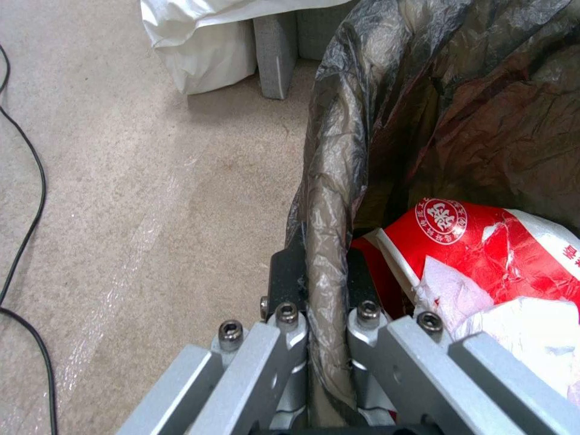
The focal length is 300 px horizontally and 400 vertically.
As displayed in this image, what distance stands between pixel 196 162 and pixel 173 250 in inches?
6.52

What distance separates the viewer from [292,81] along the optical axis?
73.3 cm

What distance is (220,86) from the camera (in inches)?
28.24

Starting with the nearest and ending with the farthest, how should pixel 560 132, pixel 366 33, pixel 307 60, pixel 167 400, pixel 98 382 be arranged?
pixel 167 400
pixel 366 33
pixel 560 132
pixel 98 382
pixel 307 60

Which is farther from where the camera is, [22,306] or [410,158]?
[22,306]

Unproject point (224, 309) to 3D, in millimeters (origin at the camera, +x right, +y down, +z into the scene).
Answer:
(-104, 108, 478)

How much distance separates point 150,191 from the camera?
60.5 centimetres

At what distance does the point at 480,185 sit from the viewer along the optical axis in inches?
9.07

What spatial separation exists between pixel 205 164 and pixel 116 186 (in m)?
0.189

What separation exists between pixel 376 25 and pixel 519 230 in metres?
0.161

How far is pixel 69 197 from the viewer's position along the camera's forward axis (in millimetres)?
613

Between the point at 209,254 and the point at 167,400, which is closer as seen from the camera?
the point at 167,400

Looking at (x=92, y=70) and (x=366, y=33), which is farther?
(x=92, y=70)

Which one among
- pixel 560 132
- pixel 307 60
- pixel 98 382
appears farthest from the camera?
pixel 307 60

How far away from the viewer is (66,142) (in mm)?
690

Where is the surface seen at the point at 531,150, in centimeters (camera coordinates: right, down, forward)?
(16.8, -3.6, 20.0)

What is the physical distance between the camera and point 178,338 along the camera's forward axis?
1.514 feet

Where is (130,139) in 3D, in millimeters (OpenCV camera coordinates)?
(-366, -141, 680)

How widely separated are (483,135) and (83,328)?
578mm

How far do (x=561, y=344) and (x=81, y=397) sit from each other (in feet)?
1.816

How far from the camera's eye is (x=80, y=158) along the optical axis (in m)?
0.662

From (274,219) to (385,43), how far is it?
43.2 cm

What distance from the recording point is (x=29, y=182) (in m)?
0.639
